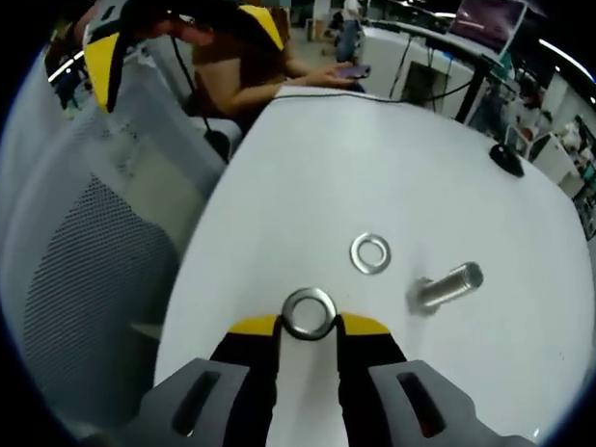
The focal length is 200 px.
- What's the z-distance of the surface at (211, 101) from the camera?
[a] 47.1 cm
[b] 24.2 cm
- [a] 47.1 cm
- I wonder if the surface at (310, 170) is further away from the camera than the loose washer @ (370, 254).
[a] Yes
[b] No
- [a] Yes
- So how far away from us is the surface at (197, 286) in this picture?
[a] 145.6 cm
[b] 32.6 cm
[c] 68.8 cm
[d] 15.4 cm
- [d] 15.4 cm
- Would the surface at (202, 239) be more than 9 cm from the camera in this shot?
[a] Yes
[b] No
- [a] Yes
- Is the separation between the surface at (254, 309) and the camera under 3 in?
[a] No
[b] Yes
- [a] No
